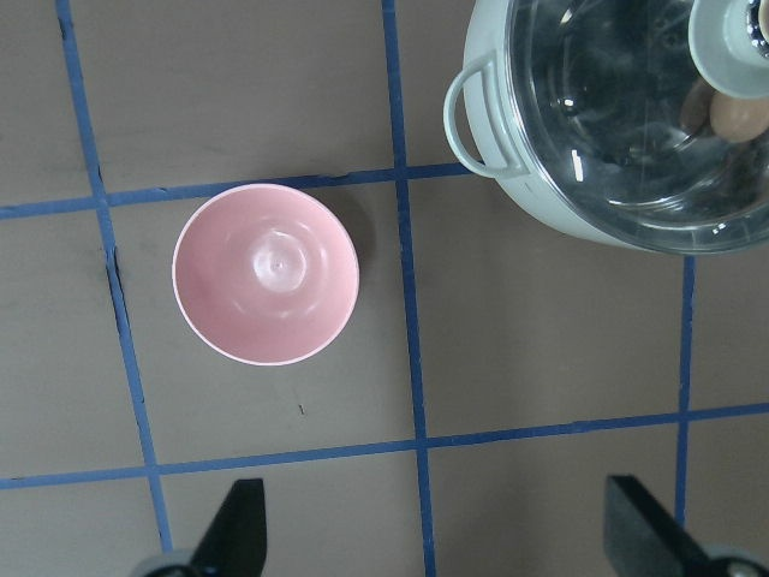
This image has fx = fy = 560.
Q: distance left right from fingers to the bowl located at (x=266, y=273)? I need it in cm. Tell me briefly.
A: Maybe 11.1 centimeters left.
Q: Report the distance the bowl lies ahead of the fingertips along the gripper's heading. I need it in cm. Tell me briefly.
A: Close to 29.4 centimeters.
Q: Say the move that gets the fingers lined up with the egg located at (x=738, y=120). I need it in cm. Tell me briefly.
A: That's 22.7 centimeters right and 15.0 centimeters up.
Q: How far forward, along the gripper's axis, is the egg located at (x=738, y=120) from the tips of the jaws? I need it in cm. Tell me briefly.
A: Looks like 23.4 centimeters.
